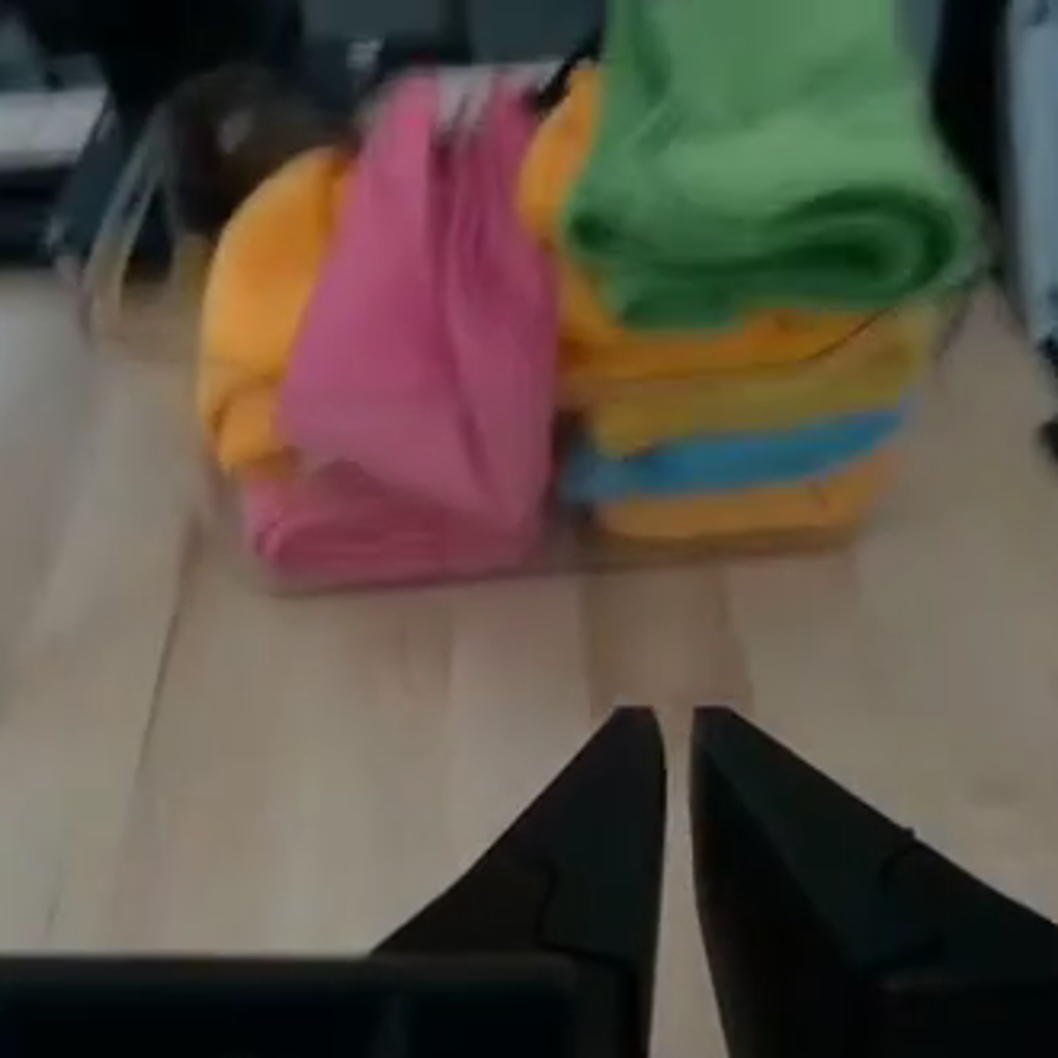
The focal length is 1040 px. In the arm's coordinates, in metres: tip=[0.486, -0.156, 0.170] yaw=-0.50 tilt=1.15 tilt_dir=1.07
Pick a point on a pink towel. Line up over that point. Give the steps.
Pink towel: at (415, 399)
Going straight down, the gripper lands: below the picture
Gap right in the picture ≈ -0.067 m
Gap up in the picture ≈ 0.200 m
Picture right, in the arm's axes = (cos(yaw), sin(yaw)) = (cos(-0.50), sin(-0.50)) = (0.878, -0.479)
Picture up, in the arm's axes = (-sin(yaw), cos(yaw)) = (0.479, 0.878)
Move = gap right × picture right + gap up × picture up = -0.067 × (0.878, -0.479) + 0.200 × (0.479, 0.878) = (0.037, 0.208) m
New position = tip + move = (0.486, -0.156) + (0.037, 0.208) = (0.523, 0.052) m
Length of the move = √(0.037² + 0.208²) = 0.211 m
Lined up already (within 0.02 m)? 0.211 ≥ 0.02, so no
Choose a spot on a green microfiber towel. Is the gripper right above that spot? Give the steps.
Green microfiber towel: at (771, 187)
Going straight down, the gripper lands: below the picture
Gap right in the picture ≈ 0.032 m
Gap up in the picture ≈ 0.191 m
Picture right, in the arm's axes = (cos(yaw), sin(yaw)) = (cos(-0.50), sin(-0.50)) = (0.878, -0.479)
Picture up, in the arm's axes = (-sin(yaw), cos(yaw)) = (0.479, 0.878)
Move = gap right × picture right + gap up × picture up = 0.032 × (0.878, -0.479) + 0.191 × (0.479, 0.878) = (0.120, 0.152) m
New position = tip + move = (0.486, -0.156) + (0.120, 0.152) = (0.606, -0.004) m
Length of the move = √(0.120² + 0.152²) = 0.194 m
Lined up (within 0.02 m)? 0.194 ≥ 0.02, so no
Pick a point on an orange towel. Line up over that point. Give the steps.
Orange towel: at (828, 501)
Going straight down, the gripper lands: below the picture
Gap right in the picture ≈ 0.066 m
Gap up in the picture ≈ 0.207 m
Picture right, in the arm's axes = (cos(yaw), sin(yaw)) = (cos(-0.50), sin(-0.50)) = (0.878, -0.479)
Picture up, in the arm's axes = (-sin(yaw), cos(yaw)) = (0.479, 0.878)
Move = gap right × picture right + gap up × picture up = 0.066 × (0.878, -0.479) + 0.207 × (0.479, 0.878) = (0.157, 0.150) m
New position = tip + move = (0.486, -0.156) + (0.157, 0.150) = (0.643, -0.006) m
Length of the move = √(0.157² + 0.150²) = 0.217 m
Lined up already (within 0.02 m)? 0.217 ≥ 0.02, so no
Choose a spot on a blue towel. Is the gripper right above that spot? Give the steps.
Blue towel: at (713, 463)
Going straight down, the gripper lands: below the picture
Gap right in the picture ≈ 0.024 m
Gap up in the picture ≈ 0.198 m
Picture right, in the arm's axes = (cos(yaw), sin(yaw)) = (cos(-0.50), sin(-0.50)) = (0.878, -0.479)
Picture up, in the arm's axes = (-sin(yaw), cos(yaw)) = (0.479, 0.878)
Move = gap right × picture right + gap up × picture up = 0.024 × (0.878, -0.479) + 0.198 × (0.479, 0.878) = (0.116, 0.162) m
New position = tip + move = (0.486, -0.156) + (0.116, 0.162) = (0.602, 0.006) m
Length of the move = √(0.116² + 0.162²) = 0.199 m
Lined up (within 0.02 m)? 0.199 ≥ 0.02, so no
